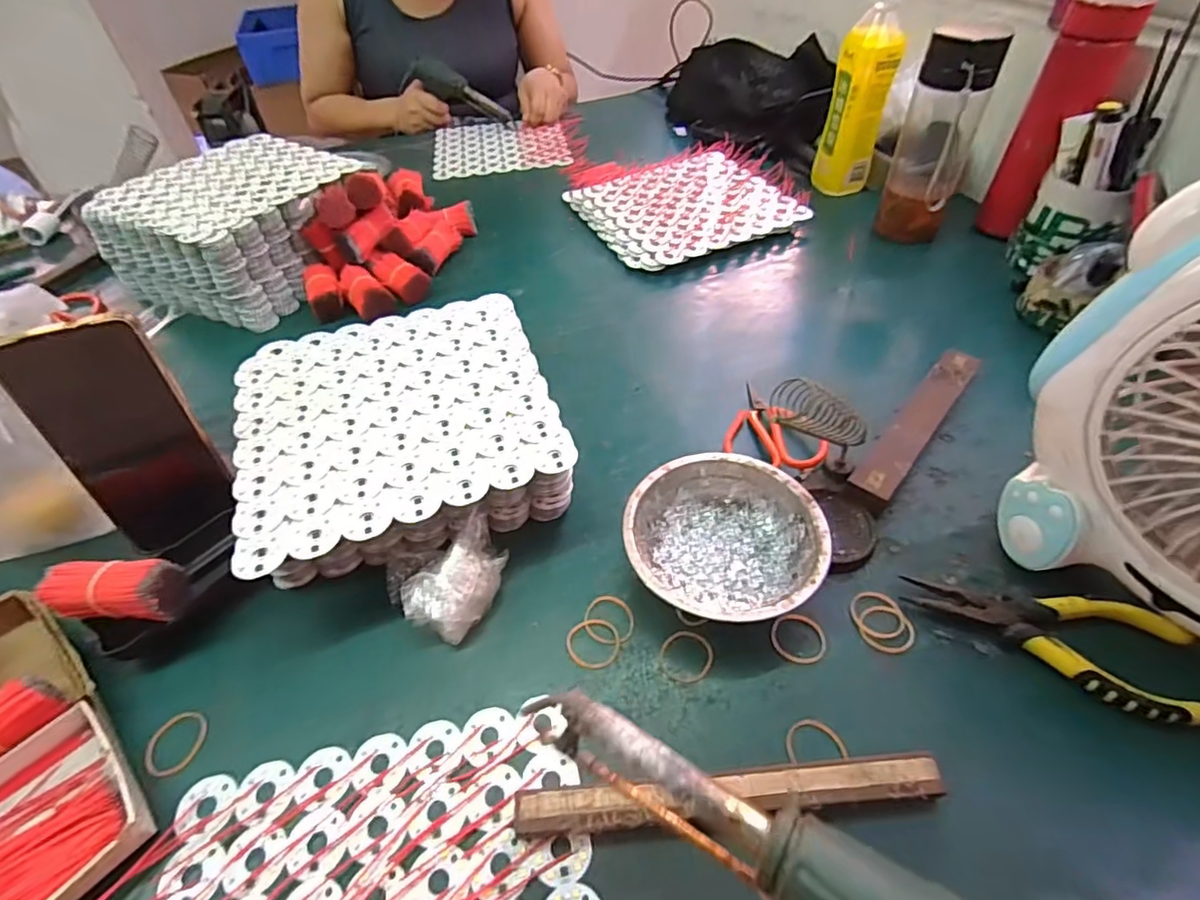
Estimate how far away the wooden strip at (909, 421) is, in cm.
46.2
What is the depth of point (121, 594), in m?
0.33
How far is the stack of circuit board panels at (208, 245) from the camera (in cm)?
66.8
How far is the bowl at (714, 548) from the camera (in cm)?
38.3
